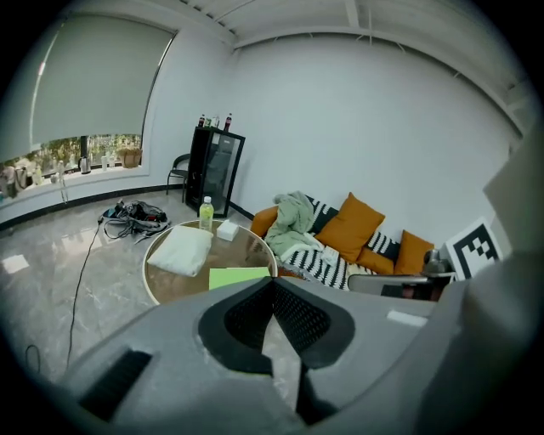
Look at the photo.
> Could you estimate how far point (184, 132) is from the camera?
154.4 cm
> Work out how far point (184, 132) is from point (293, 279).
236.4 cm
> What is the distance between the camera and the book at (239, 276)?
45.0 cm
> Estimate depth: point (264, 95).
128.3 cm
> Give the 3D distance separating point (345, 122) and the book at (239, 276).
146.6 cm
